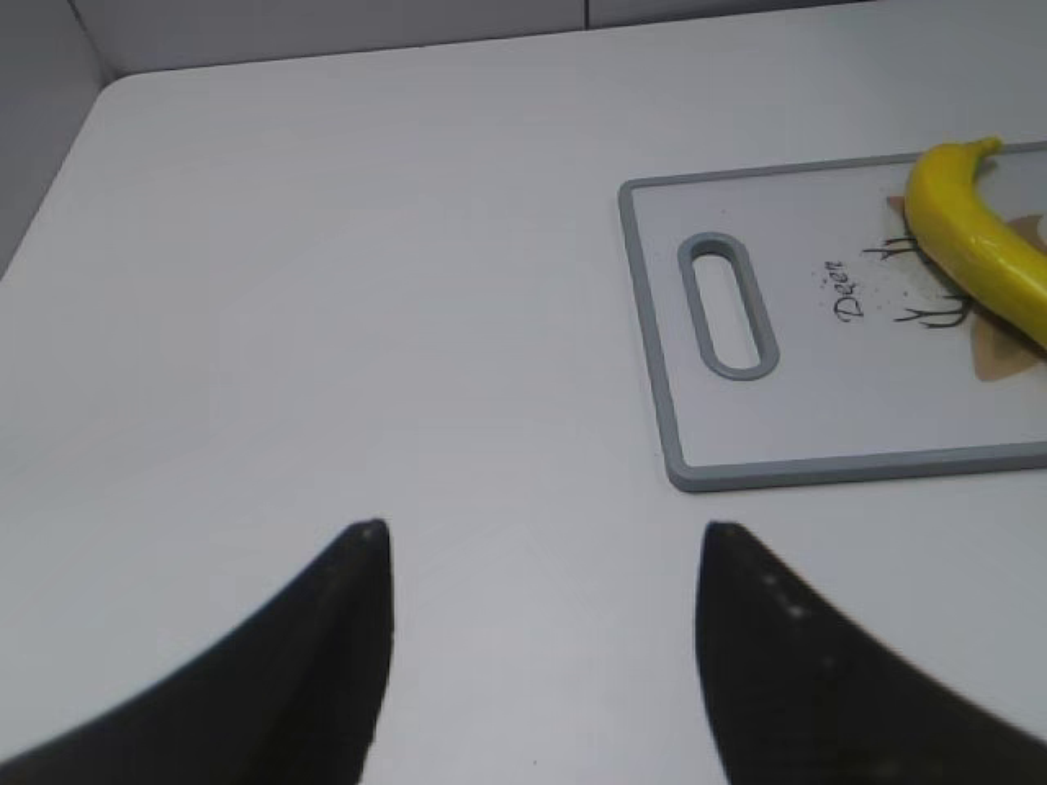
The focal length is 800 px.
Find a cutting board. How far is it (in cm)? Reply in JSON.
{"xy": [877, 375], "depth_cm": 40.4}
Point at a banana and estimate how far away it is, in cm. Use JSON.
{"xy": [984, 254], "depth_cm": 40.7}
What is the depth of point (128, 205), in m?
0.55
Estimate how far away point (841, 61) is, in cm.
59.1
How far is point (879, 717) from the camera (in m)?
0.07
